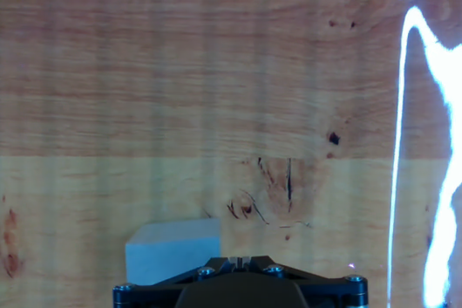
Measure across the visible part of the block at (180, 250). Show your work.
Actual span ≈ 5.9 cm
Edge pixels: (125, 256), (219, 247)
Apparent span = √((219 − 125)² + (256 − 247)²) = 94 px
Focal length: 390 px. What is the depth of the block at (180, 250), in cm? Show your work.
Distance = focal length × actual span ÷ apparent span = 390 × 5.9 ÷ 94 = 24.5 cm
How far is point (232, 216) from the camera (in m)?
0.316
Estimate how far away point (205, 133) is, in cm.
31.1
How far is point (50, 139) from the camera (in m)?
0.302
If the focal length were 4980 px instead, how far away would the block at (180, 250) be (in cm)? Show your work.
Distance = focal length × actual span ÷ apparent span = 4980 × 5.9 ÷ 94 = 312.6 cm
